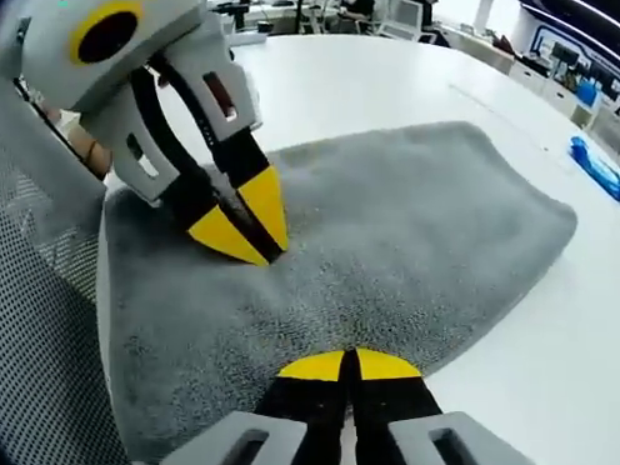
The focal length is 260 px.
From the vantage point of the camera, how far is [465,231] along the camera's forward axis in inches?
6.29

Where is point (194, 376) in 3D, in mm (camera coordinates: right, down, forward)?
(-58, 69, 105)

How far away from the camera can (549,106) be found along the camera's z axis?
0.53 metres

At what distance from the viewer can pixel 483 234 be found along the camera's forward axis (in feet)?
0.52

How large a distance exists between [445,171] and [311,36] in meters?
0.66

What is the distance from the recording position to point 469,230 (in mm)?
161

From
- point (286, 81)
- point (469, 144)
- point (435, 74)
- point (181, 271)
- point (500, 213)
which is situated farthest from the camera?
point (435, 74)

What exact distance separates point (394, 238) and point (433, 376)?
0.09 metres

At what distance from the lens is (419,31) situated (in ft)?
6.33

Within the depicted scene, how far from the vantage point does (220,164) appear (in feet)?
0.39

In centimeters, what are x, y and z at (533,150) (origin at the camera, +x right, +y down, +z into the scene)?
(33.4, -12.8, 28.0)

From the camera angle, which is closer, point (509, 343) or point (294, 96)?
point (509, 343)

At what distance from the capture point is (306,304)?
0.13 m

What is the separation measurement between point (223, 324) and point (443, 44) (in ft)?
10.93

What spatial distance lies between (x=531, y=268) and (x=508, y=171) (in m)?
0.12

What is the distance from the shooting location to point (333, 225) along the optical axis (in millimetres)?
161

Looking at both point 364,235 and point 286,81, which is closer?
point 364,235

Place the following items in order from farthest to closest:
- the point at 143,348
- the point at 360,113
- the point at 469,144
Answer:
the point at 360,113 > the point at 469,144 > the point at 143,348

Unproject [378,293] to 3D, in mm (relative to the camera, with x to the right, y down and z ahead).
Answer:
(35, 32, 133)

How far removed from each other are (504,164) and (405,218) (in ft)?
0.53

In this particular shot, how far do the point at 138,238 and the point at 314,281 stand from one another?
12.0 centimetres

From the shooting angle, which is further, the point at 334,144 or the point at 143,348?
the point at 334,144

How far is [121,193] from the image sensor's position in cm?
16.9
